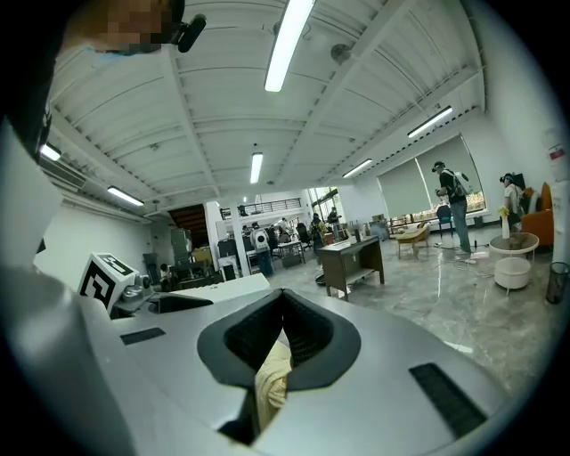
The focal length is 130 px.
**Estimate depth: the spot at pixel (281, 109). I need it in m.**
1.65 meters.

**How far does the spot at pixel (181, 283) sit from the spot at pixel (388, 294), in m?**
4.75 meters.

**The spot at pixel (318, 122) vs the spot at pixel (388, 294): is the first one nearer the camera? Write 1 for yes and 0 for no.**
0

